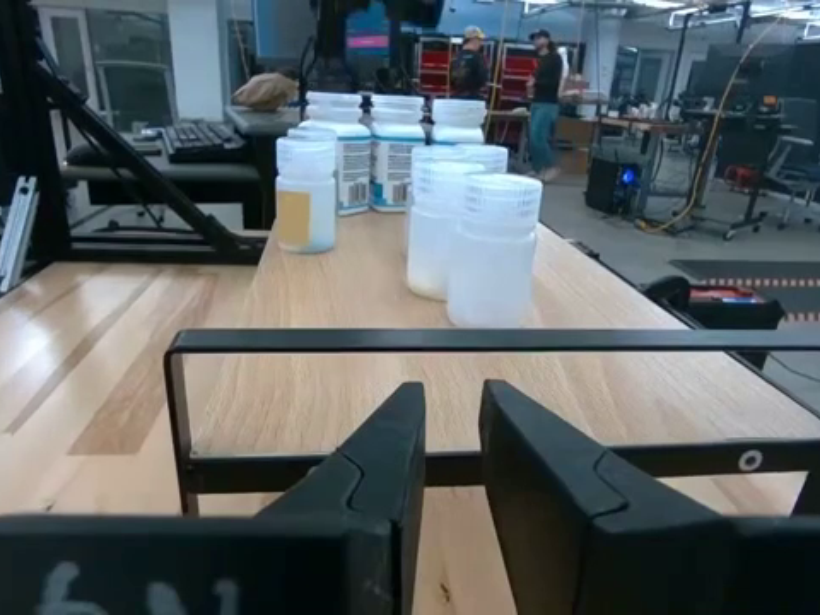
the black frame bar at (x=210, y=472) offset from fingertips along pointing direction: 0.034 m
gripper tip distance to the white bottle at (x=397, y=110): 0.345 m
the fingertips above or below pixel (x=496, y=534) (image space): above
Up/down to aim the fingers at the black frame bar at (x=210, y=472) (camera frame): down
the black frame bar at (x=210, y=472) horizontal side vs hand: left
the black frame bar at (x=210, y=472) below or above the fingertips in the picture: below
